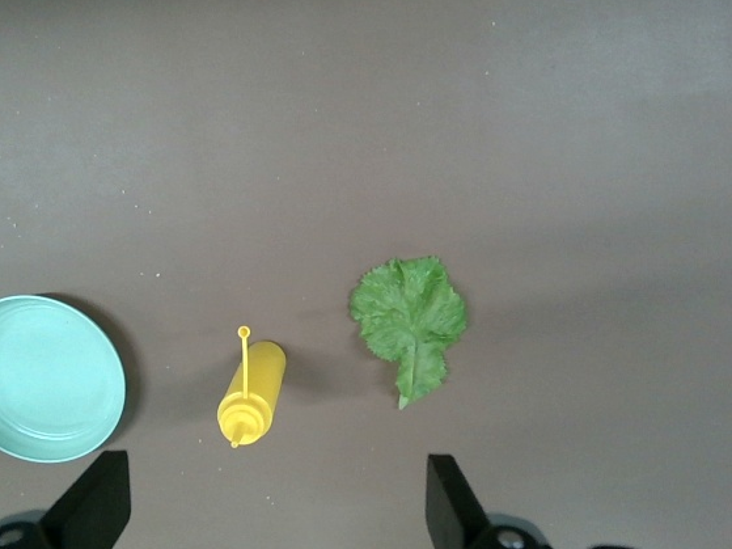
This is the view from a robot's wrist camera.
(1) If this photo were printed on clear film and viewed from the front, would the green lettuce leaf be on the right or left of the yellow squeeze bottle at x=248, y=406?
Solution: right
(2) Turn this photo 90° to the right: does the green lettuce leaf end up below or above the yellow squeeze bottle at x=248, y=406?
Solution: below
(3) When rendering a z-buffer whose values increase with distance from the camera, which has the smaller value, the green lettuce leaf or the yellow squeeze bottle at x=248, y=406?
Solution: the yellow squeeze bottle
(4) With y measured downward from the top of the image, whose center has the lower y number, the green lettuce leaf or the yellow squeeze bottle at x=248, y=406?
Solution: the green lettuce leaf
